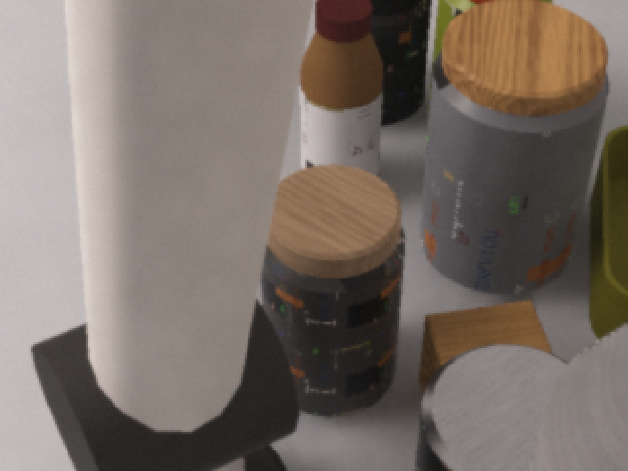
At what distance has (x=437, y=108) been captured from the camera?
58.6 centimetres

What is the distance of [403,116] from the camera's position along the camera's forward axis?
2.429 feet

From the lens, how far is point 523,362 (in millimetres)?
469

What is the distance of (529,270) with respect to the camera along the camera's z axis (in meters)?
0.62

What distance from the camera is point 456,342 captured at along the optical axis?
548 mm

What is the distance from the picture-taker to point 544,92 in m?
0.54

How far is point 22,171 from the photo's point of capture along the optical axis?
2.351ft
